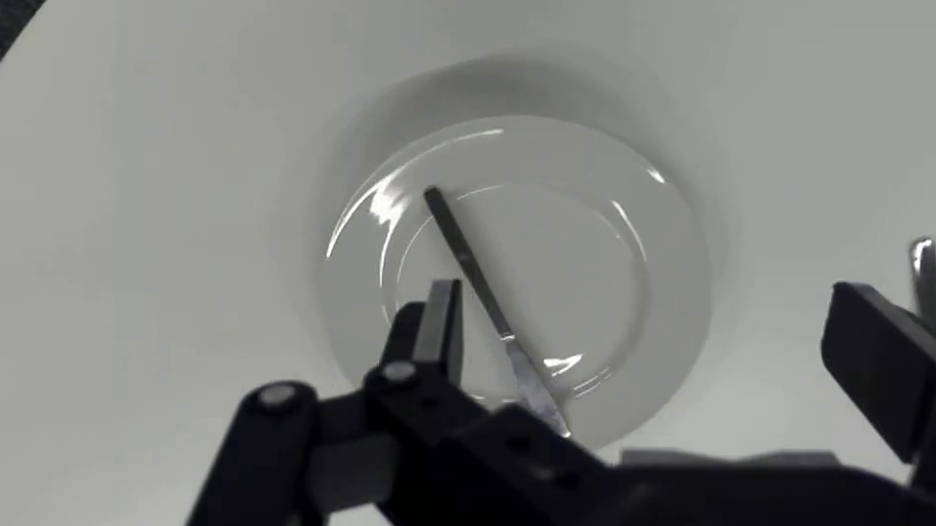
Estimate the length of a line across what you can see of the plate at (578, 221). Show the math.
Physical size ≈ 24.7 cm
Edges: (340, 217), (708, 320)
Size in pixels = √((708 − 340)² + (320 − 217)²) = 382 px
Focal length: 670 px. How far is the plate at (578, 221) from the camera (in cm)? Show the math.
Distance = focal length × physical size ÷ size in pixels = 670 × 24.7 ÷ 382 = 43.3 cm
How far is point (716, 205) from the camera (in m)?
0.434
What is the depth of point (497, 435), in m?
0.092
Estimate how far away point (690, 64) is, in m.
0.404
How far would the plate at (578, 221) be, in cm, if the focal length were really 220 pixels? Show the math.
Distance = focal length × physical size ÷ size in pixels = 220 × 24.7 ÷ 382 = 14.2 cm
